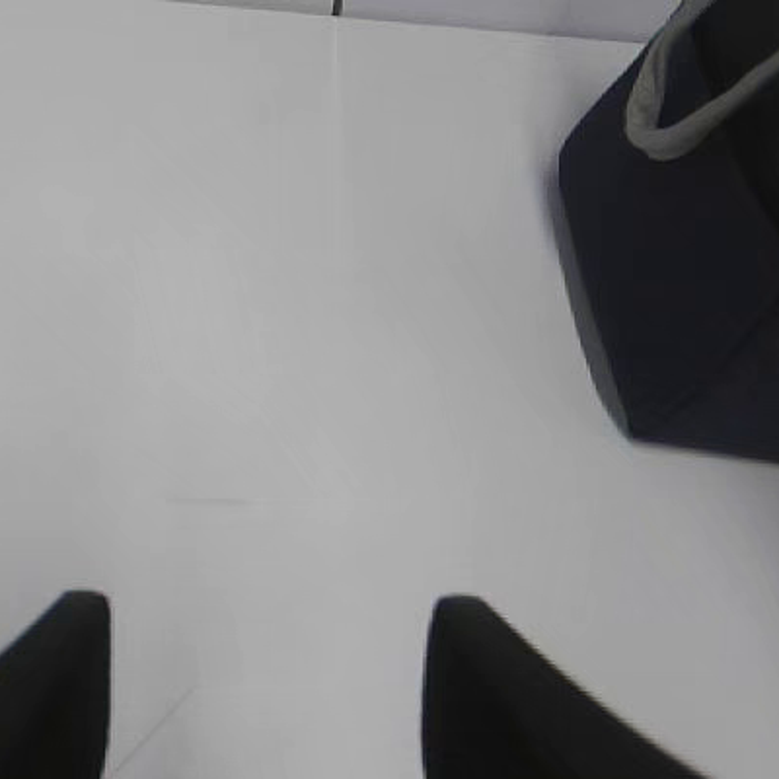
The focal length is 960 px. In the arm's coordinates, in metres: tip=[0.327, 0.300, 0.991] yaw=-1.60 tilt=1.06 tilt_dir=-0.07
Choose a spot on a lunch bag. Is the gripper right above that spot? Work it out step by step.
Lunch bag: at (727, 236)
Spot straight below the gripper: below the picture
Error right in the picture ≈ 0.200 m
Error up in the picture ≈ 0.270 m
Picture right, in the arm's axes = (cos(yaw), sin(yaw)) = (cos(-1.60), sin(-1.60)) = (-0.029, -1.000)
Picture up, in the arm's axes = (-sin(yaw), cos(yaw)) = (1.000, -0.029)
Move = error right × picture right + error up × picture up = 0.200 × (-0.029, -1.000) + 0.270 × (1.000, -0.029) = (0.264, -0.208) m
Target = tip + move = (0.327, 0.300) + (0.264, -0.208) = (0.591, 0.092) m
Distance to move = √(0.264² + (-0.208)²) = 0.336 m
Lined up (within 0.02 m)? 0.336 ≥ 0.02, so no
